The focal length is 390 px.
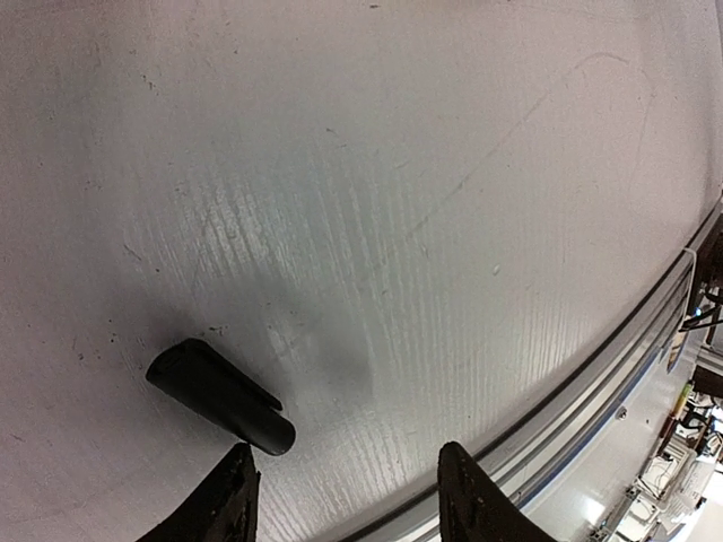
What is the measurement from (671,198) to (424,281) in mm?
261

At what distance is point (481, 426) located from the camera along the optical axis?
0.155 metres

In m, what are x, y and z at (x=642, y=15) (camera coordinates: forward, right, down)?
(0.154, 0.178, -0.153)

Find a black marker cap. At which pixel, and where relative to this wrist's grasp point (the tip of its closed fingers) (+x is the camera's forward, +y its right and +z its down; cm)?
(220, 395), offset (-1.0, -3.1, -2.1)

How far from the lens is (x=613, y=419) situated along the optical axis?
23.0cm

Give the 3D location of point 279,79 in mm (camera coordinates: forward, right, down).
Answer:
(78, -16, -41)

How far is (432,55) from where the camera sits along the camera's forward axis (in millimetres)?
95

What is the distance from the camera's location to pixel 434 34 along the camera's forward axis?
9.3 cm

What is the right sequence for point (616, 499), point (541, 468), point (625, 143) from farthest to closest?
point (616, 499), point (541, 468), point (625, 143)

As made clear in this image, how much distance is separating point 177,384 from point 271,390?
2.7 centimetres

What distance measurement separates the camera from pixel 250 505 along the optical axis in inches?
3.22

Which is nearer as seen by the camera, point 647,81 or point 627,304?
point 647,81

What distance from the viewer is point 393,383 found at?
0.119 m

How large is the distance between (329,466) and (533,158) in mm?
129

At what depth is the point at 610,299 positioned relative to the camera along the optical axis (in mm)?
194

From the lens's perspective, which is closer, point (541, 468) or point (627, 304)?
point (541, 468)

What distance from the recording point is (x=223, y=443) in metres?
0.094

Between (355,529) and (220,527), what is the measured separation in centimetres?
9.5
